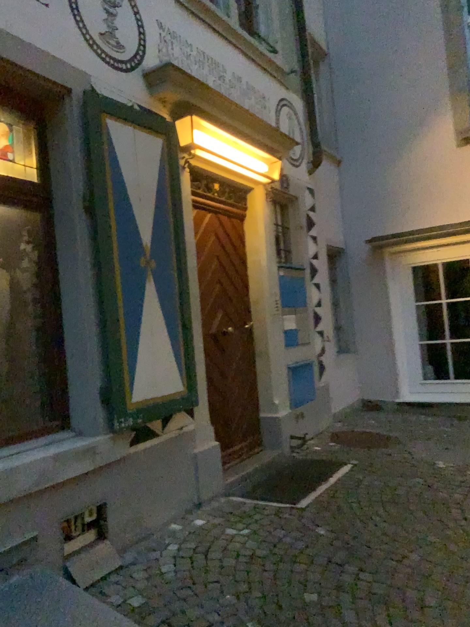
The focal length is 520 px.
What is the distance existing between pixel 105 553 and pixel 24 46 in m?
2.65

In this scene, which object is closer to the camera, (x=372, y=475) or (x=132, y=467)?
(x=132, y=467)

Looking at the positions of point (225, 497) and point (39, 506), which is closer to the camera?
point (39, 506)

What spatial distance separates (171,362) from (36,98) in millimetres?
1715

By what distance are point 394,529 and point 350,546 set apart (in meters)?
0.36

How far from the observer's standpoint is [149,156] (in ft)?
10.7

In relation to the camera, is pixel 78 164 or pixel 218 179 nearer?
pixel 78 164

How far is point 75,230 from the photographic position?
2.93 m

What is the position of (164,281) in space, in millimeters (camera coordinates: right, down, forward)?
(-442, -158, 3293)

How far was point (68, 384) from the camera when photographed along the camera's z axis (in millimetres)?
2895

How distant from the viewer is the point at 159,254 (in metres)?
3.27

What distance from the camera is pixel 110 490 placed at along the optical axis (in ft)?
9.43

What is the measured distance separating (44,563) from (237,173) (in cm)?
322

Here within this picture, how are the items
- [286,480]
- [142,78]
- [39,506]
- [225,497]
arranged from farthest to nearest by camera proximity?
[286,480] > [225,497] > [142,78] > [39,506]

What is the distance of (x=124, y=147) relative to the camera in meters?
3.11

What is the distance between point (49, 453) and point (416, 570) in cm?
193

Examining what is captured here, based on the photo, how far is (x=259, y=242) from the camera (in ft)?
15.9

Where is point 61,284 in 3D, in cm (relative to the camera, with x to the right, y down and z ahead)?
(-98, -13, 296)

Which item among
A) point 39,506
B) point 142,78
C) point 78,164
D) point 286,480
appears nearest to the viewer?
point 39,506

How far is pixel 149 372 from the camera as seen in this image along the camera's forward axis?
3.11 meters

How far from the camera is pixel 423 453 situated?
14.4 feet

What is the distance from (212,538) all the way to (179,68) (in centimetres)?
310

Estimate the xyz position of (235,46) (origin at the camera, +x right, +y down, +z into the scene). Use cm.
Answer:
(1, -233, 466)
